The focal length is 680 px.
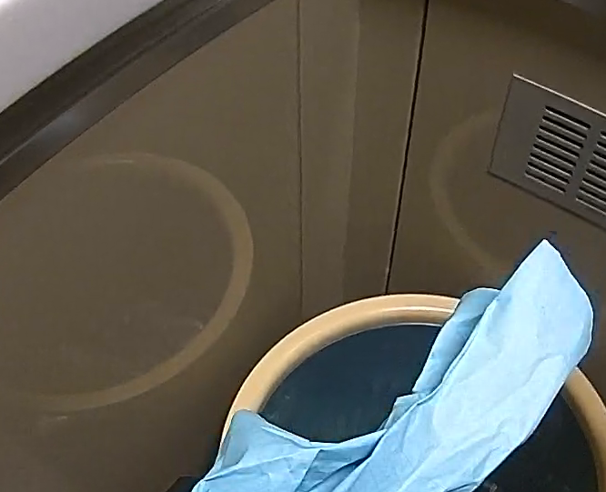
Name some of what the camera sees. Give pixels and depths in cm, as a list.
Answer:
- open trash bin [603,440]: 43.5 cm
- crumpled blue paper towel [389,448]: 13.1 cm

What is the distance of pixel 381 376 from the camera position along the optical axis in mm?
557

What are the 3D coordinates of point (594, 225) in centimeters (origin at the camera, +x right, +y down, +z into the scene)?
(19.3, -1.7, 42.4)

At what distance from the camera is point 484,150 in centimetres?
44.4

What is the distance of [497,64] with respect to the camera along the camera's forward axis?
395 mm

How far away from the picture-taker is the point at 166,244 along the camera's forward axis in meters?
0.352

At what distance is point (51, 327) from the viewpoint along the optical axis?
0.293 metres

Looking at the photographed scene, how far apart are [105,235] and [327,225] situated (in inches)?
10.34

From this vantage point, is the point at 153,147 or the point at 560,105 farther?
the point at 560,105

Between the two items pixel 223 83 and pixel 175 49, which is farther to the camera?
pixel 223 83

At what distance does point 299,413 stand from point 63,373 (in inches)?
10.07

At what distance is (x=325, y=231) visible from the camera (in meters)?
0.546

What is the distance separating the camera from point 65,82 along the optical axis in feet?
0.790

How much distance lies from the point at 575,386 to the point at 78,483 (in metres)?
0.349

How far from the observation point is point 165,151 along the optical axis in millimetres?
318

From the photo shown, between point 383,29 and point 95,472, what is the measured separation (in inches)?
13.07

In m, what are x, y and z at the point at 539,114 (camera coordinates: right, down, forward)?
(0.145, -0.084, 0.400)

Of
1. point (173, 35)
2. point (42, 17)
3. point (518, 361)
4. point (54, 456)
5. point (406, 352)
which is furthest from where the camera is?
point (406, 352)
